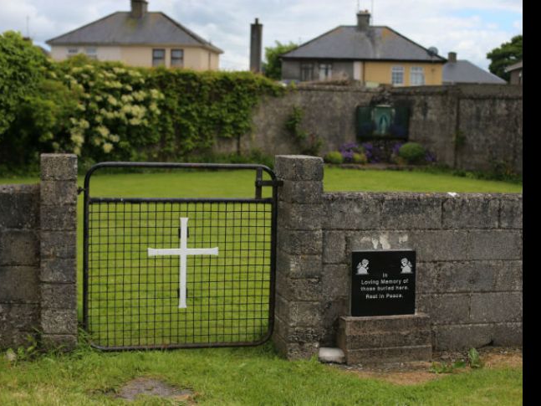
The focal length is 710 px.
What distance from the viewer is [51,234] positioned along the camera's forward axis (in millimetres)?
5661

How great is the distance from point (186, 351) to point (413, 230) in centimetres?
226

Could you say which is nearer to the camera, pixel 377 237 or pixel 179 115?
pixel 377 237

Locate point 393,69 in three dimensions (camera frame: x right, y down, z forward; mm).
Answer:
(7925, -8575, 46246)

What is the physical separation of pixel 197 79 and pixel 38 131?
5.72 meters

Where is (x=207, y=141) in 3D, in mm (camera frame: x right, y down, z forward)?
(-2107, -2051, 23939)

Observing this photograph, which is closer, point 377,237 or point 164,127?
point 377,237

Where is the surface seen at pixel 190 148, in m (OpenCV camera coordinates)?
(-2.67, -1.81, 23.66)

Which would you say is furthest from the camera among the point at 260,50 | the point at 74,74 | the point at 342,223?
the point at 260,50

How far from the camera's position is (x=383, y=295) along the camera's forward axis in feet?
20.6

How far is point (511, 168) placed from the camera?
76.0 feet

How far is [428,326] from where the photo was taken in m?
6.33

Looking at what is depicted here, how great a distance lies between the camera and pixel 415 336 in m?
6.28

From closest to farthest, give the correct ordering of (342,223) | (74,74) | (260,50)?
(342,223) < (74,74) < (260,50)

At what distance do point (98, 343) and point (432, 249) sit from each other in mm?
3077

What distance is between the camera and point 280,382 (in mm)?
5472

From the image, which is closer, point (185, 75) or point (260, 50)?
point (185, 75)

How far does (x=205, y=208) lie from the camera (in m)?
13.2

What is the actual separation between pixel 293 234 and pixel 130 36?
41991mm

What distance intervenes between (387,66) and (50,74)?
29.0m

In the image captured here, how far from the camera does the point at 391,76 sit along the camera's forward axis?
4621 cm

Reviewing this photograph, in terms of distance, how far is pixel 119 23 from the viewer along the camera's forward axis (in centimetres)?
4627

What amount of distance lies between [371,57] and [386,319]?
41.0 meters
